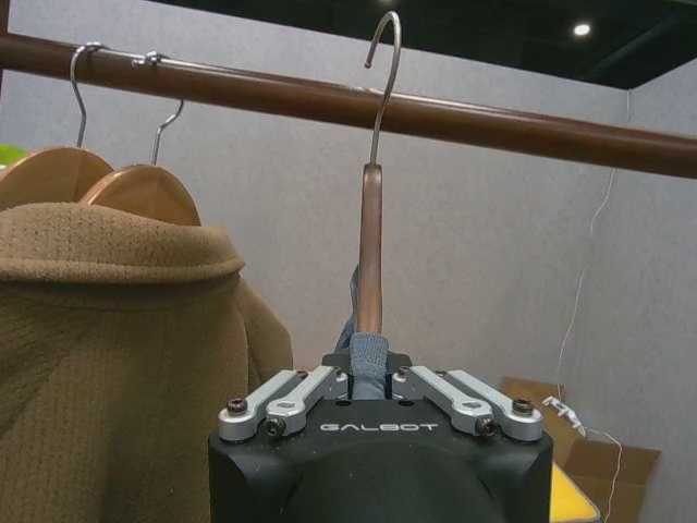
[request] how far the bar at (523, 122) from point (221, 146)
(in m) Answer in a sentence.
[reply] I get 1.84 m.
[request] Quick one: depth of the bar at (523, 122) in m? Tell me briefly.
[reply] 0.27 m, roughly.
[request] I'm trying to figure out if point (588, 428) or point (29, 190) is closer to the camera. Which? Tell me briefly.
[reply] Going with point (29, 190).
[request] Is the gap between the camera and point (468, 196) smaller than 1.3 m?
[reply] no
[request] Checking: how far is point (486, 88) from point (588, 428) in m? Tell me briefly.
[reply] Somewhere around 1.55 m.
